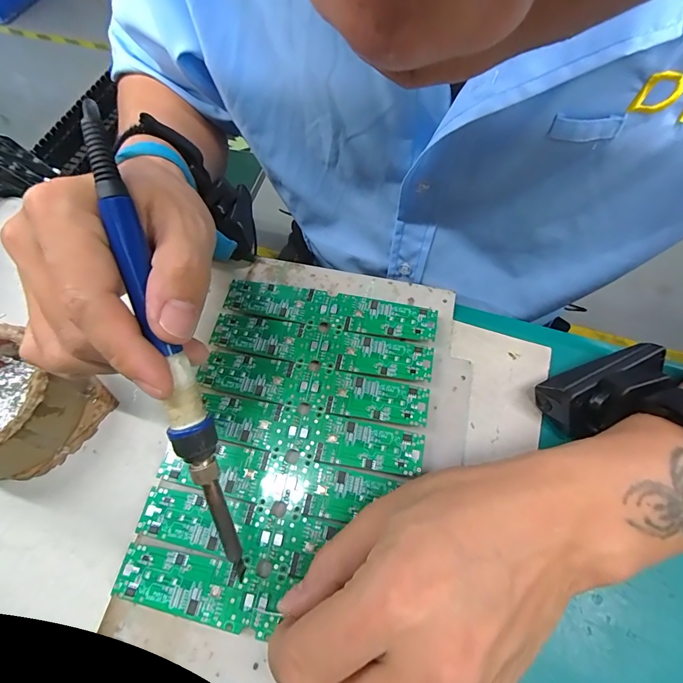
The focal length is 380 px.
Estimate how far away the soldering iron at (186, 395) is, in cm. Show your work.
Opposite edges: (81, 125), (244, 577)
Physical span across the view ≈ 20.7 cm
Span in the image = sqrt((244 - 81)^2 + (577 - 125)^2) = 480 px
Depth = focal length * physical span / span in the image = 380 * 20.7 / 480 = 16.4 cm
